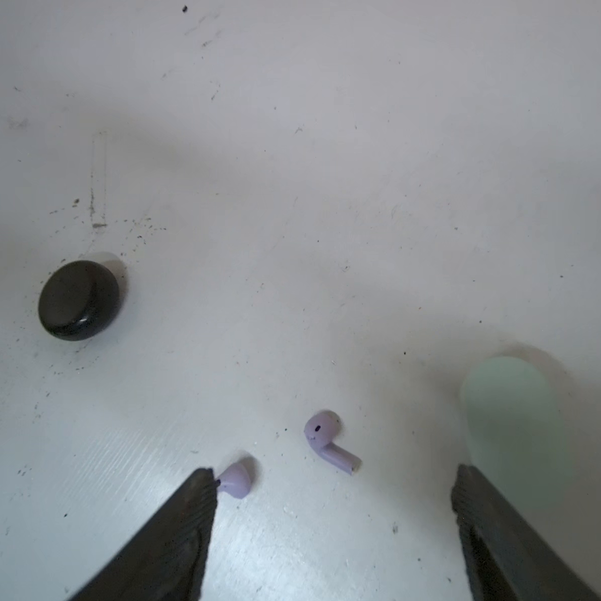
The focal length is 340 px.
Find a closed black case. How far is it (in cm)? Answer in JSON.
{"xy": [80, 299], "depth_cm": 21.0}
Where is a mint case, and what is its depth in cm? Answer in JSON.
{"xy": [514, 419], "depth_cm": 15.1}
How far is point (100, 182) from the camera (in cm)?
26.2
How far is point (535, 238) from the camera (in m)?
0.198
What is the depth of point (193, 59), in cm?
28.6
